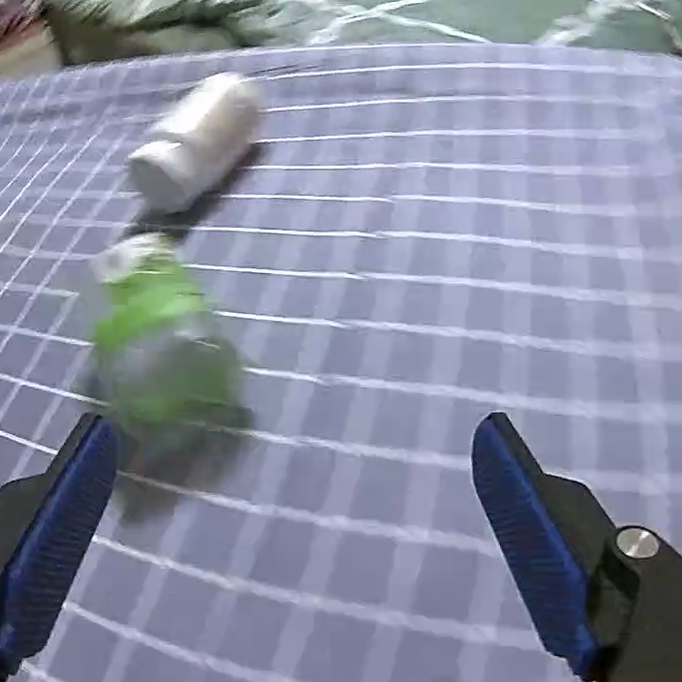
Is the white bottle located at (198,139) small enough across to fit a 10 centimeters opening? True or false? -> True.
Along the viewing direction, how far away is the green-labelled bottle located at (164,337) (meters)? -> About 0.191 meters.
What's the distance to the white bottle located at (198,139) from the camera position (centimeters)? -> About 30.5 centimeters.
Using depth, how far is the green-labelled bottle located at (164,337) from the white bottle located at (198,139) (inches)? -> About 5.8 inches.
